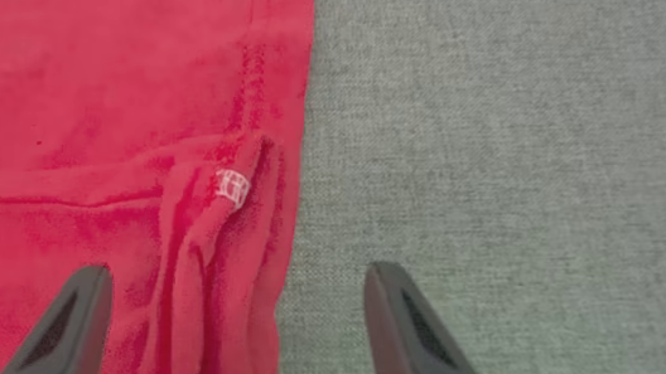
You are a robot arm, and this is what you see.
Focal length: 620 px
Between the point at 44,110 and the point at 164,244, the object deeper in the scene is the point at 44,110.
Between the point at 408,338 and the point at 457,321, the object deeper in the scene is the point at 457,321.
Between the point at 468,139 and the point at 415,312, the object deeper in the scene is the point at 468,139.
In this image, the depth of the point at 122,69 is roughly 0.17 m.
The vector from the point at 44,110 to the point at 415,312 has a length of 0.12 m.
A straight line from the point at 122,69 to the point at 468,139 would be 0.09 m long.
